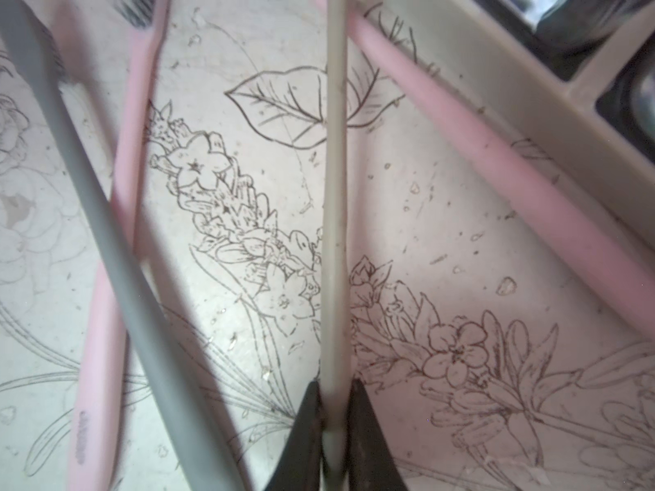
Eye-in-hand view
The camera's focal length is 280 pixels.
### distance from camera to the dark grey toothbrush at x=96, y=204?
96 millimeters

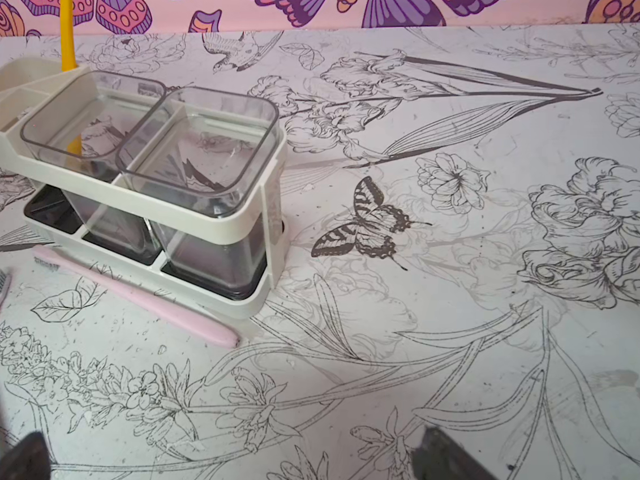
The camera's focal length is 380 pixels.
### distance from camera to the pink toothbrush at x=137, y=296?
253 millimeters

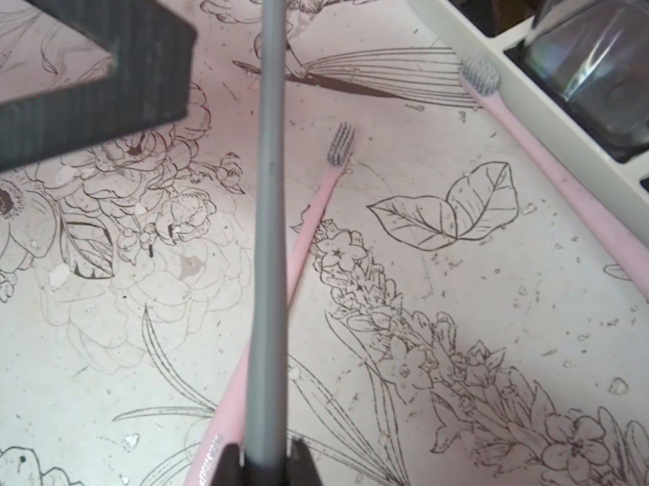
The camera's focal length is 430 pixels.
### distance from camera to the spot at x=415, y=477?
173 millimeters

